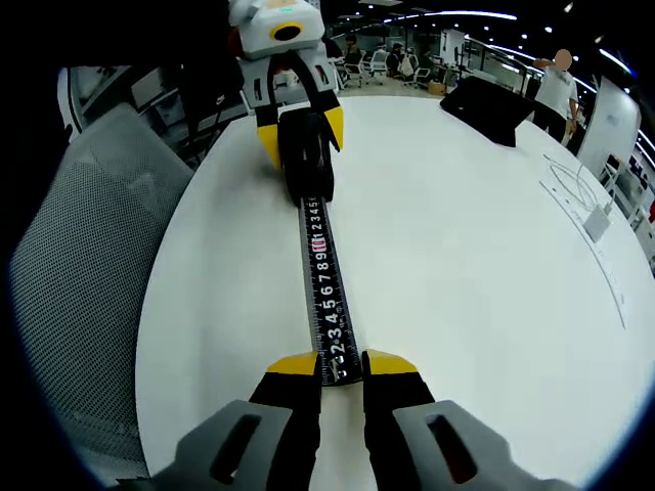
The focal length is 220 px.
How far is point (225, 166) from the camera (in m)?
0.29
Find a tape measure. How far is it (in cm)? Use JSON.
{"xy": [335, 345], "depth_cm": 12.2}
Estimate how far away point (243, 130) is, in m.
0.39
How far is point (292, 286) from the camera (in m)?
0.16
